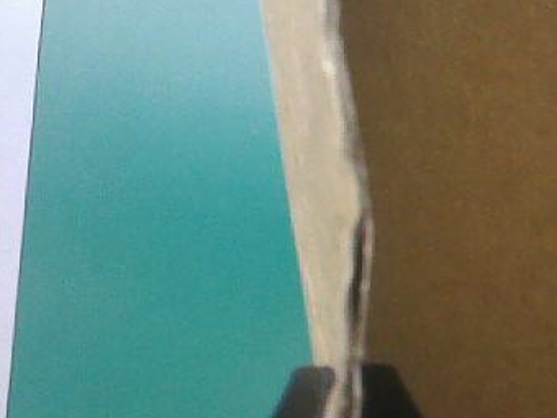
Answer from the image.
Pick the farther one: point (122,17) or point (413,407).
point (122,17)
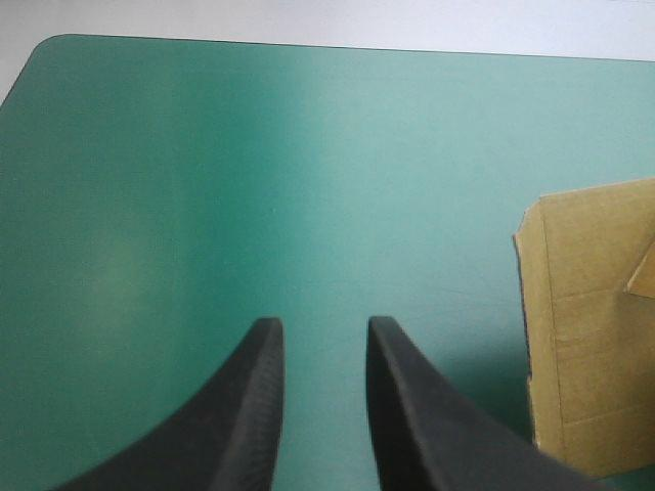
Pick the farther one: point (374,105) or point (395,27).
point (395,27)
